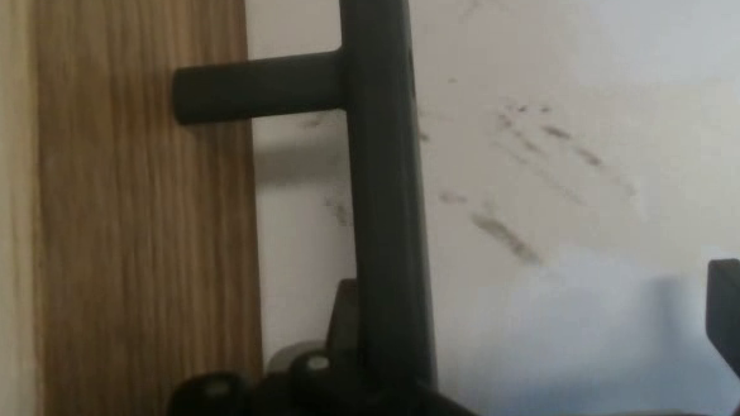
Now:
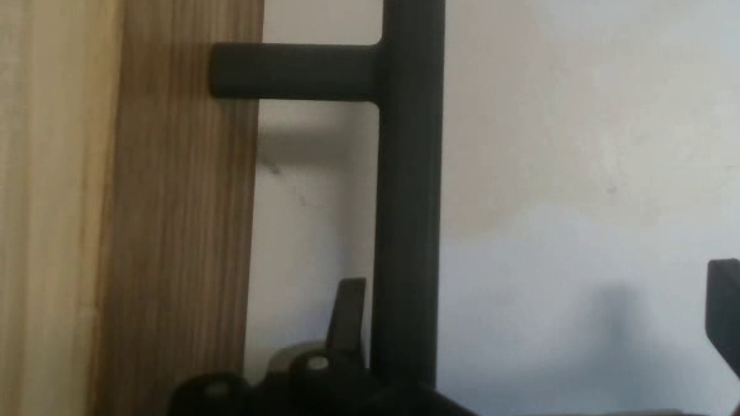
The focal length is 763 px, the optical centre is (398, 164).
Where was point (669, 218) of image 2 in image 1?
out of view
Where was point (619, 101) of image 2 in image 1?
out of view
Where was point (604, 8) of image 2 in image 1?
out of view
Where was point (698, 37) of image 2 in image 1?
out of view
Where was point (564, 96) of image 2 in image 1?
out of view
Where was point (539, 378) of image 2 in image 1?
out of view
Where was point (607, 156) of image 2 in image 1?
out of view
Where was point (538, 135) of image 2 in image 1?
out of view
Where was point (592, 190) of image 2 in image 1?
out of view
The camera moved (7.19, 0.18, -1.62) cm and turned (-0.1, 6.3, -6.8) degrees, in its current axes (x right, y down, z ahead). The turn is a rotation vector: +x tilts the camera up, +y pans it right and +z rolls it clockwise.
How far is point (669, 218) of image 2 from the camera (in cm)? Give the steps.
Match in image 1: out of view, so can't triangulate
Estimated depth ~ 23.9 cm
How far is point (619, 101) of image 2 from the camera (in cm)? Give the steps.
Match in image 1: out of view, so can't triangulate
Estimated depth ~ 24.4 cm
